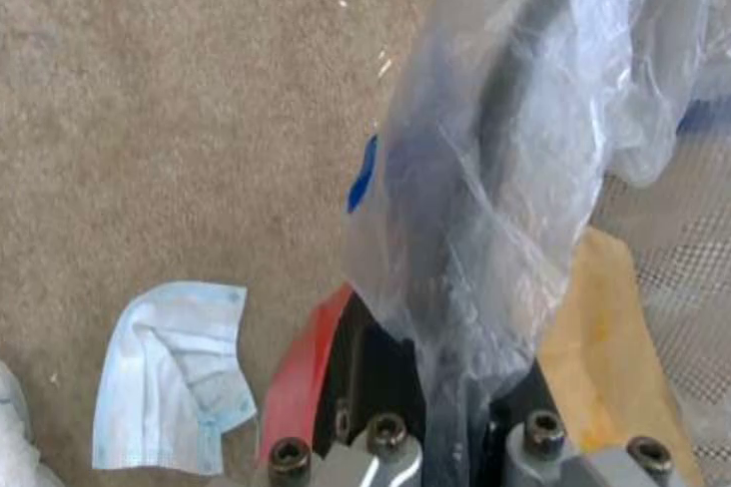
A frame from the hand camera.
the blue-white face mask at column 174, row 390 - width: 10.2 centimeters
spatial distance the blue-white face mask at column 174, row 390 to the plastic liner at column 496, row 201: 31.9 centimeters
